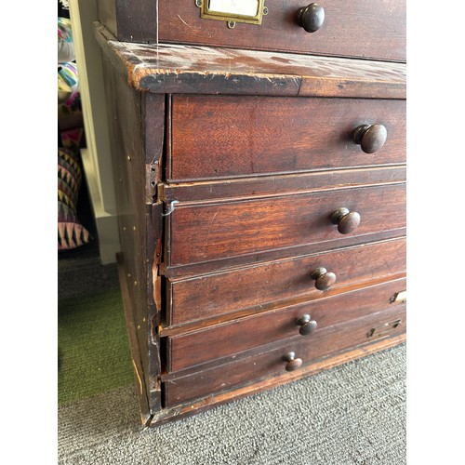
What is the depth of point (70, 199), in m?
1.315
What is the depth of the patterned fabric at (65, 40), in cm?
124.4
